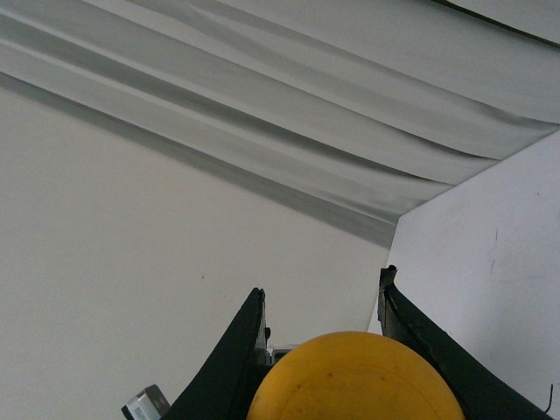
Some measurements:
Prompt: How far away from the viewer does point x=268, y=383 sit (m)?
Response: 0.063

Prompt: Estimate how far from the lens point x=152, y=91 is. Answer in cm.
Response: 65.5

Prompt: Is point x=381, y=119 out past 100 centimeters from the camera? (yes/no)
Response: no

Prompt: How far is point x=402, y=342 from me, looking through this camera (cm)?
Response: 8.1

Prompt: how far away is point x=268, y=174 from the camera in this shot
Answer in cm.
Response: 84.7

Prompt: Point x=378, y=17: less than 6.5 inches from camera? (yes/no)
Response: no

